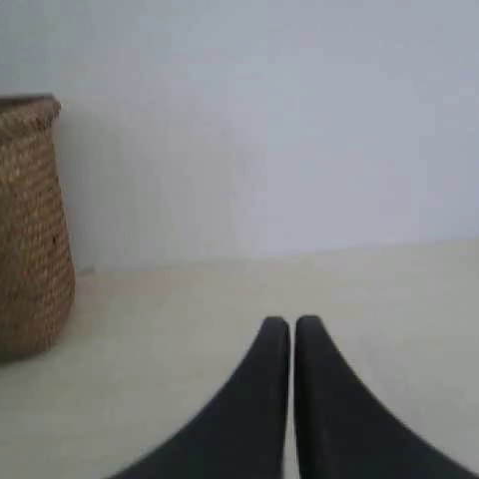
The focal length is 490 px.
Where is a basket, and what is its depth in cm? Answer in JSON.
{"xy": [20, 231], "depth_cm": 47.9}
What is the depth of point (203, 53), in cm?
59.4
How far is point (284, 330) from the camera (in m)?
0.107
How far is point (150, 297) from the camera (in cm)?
63.4
